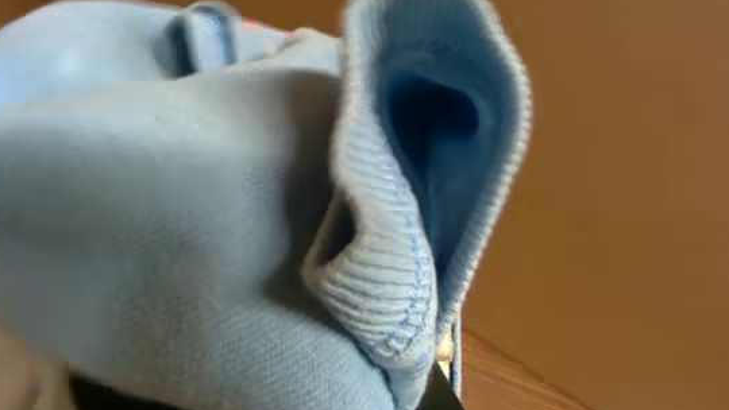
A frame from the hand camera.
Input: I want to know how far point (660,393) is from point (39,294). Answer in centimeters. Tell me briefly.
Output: approx 56.2 centimetres
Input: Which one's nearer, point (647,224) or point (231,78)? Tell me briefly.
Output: Point (231,78) is closer.
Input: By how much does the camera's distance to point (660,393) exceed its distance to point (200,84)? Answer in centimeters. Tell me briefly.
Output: My estimate is 38.1 centimetres.
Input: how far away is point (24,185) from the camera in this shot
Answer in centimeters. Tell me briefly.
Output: Maybe 6.4 centimetres.
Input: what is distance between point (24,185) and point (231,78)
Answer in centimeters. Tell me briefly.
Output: It's about 3.4 centimetres.
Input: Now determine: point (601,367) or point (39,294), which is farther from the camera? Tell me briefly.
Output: I think point (601,367).
